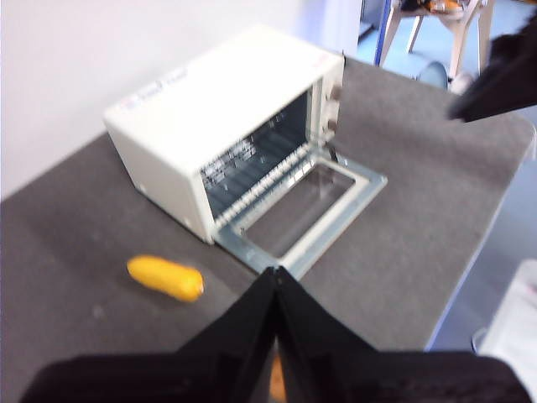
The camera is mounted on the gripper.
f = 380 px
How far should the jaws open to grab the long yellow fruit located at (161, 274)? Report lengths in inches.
About 1.8 in.
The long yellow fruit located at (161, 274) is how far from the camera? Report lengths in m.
About 0.590 m.
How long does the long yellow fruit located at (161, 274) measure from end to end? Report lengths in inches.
About 5.2 in.
